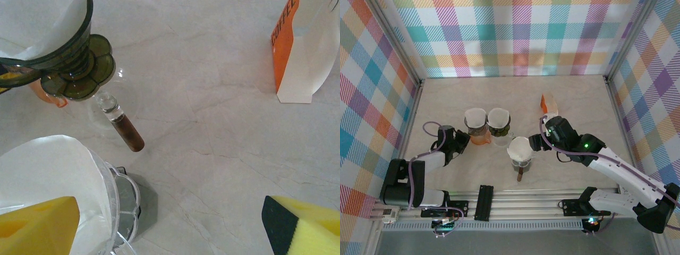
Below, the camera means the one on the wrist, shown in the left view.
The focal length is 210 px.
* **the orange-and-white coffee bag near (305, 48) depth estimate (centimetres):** 34.9
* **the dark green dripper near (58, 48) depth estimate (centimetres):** 17.8
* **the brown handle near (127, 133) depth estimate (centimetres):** 26.9
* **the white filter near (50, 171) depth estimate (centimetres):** 15.9
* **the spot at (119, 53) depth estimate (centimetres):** 39.5
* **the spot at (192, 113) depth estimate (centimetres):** 33.8
